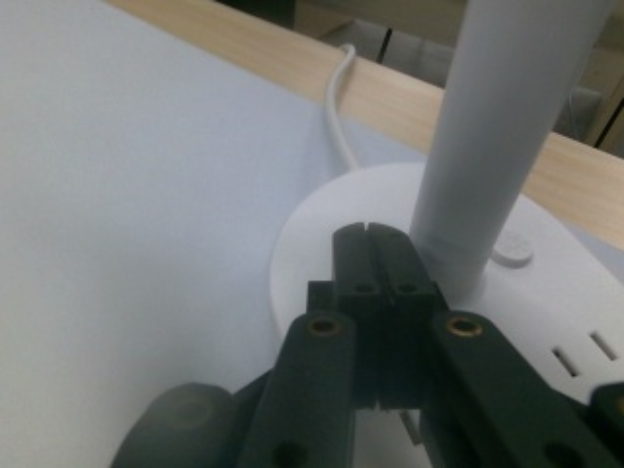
What's the z-distance of point <14, 348> from the camera, in cm?

13.9

From this vantage point, how far off is point <6, 121>, in cm?

22.5

Tell me by how much point <147, 153> is farther from the camera than point <517, 336>. Use cm.

10.1

Point <94, 221> and point <22, 51>: how much farther off is the second one, in cm?

10.0

What's the spatial distance between point <22, 51> and point <147, 153>, in cm?

14.9

